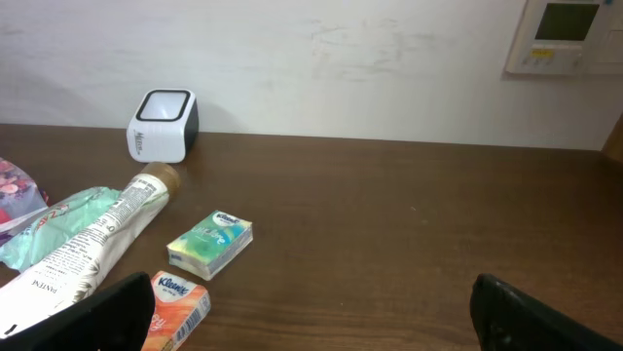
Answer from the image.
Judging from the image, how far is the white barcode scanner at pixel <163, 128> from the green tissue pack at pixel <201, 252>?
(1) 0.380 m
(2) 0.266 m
(2)

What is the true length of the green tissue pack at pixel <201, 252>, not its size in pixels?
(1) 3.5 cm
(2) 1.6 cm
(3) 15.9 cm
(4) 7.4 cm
(4)

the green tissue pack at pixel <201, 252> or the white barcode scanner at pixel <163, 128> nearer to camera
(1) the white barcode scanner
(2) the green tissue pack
(2)

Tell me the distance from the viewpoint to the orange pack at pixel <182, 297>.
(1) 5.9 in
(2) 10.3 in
(2)

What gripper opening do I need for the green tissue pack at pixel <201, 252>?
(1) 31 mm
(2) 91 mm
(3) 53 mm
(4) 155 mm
(3)

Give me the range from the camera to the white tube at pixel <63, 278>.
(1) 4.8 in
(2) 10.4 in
(2)

